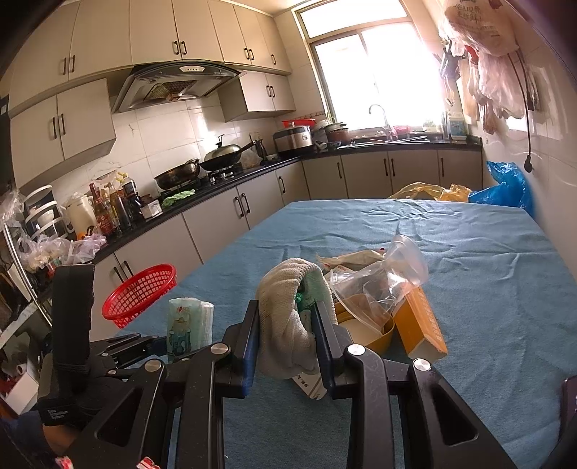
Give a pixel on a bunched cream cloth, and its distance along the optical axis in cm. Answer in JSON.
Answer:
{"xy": [289, 318], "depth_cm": 9.6}

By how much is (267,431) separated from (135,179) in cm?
156.5

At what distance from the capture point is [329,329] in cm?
8.7

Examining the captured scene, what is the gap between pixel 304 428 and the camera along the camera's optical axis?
13.2 centimetres

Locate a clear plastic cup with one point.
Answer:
[408, 256]

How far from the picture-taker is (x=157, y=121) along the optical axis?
1.221m

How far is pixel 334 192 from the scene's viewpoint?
172.5cm

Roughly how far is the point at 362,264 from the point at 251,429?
214 millimetres

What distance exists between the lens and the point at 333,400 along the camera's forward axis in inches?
5.88

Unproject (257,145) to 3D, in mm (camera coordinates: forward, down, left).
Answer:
(1850, -943, 250)

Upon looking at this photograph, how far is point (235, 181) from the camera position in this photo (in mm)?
1230

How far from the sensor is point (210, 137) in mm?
1633

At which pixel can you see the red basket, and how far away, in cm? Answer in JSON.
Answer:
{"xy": [141, 292], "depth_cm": 48.5}

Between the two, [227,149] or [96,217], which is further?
[227,149]

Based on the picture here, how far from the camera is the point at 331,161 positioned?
1609mm

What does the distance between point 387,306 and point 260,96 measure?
203.1 cm

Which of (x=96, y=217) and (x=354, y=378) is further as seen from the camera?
(x=96, y=217)

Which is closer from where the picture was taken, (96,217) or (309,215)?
(309,215)

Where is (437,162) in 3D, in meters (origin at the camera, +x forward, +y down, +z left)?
(1.133, -0.578, -1.022)

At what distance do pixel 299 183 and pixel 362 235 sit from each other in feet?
4.767
